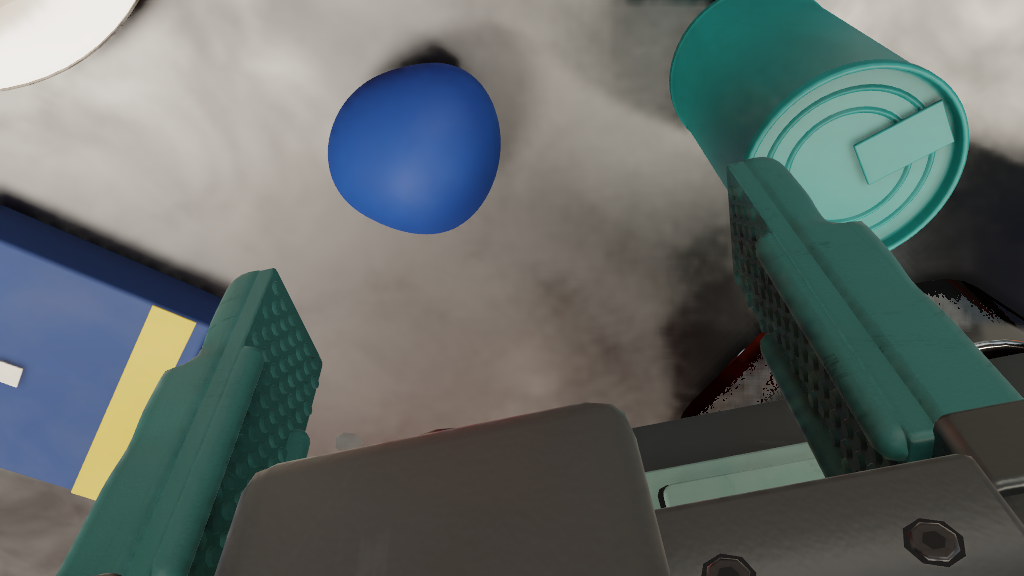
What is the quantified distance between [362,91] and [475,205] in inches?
2.10

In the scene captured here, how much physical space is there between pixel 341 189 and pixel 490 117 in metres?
0.056

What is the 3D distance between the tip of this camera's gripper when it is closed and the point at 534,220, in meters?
0.151

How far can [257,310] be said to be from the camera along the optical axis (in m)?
0.142

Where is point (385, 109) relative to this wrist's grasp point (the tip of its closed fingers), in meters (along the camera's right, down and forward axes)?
(-0.040, -0.053, 0.075)

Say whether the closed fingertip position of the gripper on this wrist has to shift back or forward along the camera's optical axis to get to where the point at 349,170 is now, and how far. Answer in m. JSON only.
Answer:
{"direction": "forward", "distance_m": 0.082}

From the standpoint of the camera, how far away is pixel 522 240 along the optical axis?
312 millimetres

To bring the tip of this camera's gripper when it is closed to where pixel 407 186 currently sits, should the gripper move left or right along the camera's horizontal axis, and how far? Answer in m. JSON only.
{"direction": "left", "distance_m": 0.033}

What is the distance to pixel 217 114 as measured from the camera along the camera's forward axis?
275 millimetres

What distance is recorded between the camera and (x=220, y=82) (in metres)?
0.268

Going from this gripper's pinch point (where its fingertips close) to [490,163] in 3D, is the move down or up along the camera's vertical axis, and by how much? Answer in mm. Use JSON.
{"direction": "up", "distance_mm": 38}

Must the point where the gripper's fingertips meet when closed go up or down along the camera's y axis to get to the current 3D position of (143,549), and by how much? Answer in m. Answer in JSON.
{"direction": "down", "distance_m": 0.039}

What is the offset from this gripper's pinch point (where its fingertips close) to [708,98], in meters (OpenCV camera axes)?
(0.063, -0.056, 0.073)

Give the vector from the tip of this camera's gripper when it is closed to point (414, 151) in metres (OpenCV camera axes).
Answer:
(-0.030, -0.039, 0.070)

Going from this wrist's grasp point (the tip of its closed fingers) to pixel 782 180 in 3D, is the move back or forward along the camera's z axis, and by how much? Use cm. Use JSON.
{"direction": "back", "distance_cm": 2.3}

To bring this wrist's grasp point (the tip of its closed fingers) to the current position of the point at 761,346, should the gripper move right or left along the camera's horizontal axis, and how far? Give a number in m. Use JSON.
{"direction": "right", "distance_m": 0.047}

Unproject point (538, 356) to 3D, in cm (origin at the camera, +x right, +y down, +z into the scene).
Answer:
(1.3, 3.3, 34.9)

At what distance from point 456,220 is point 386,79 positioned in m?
0.052

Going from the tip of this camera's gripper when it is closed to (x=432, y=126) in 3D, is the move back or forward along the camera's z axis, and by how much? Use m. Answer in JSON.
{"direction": "forward", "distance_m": 0.070}

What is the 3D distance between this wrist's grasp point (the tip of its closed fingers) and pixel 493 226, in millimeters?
151
